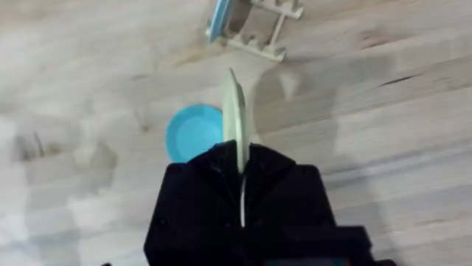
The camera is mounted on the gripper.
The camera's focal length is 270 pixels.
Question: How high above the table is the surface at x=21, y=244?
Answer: ~0.0 cm

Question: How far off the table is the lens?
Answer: ~43.4 cm

